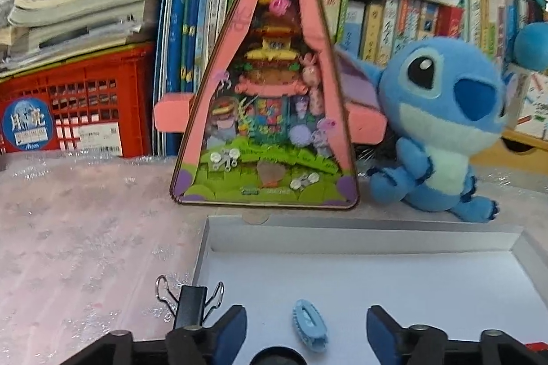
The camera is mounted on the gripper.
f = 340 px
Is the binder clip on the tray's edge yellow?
No, the binder clip is black.
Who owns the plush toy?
Can't tell from the photo.
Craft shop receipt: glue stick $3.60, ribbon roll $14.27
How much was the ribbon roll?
$14.27
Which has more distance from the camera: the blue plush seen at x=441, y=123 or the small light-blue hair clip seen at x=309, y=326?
blue plush
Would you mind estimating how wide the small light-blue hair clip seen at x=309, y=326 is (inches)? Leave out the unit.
0.7
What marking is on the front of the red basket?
It has a round blue sticker with white lettering.
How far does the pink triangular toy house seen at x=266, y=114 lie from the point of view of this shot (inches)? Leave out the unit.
11.3
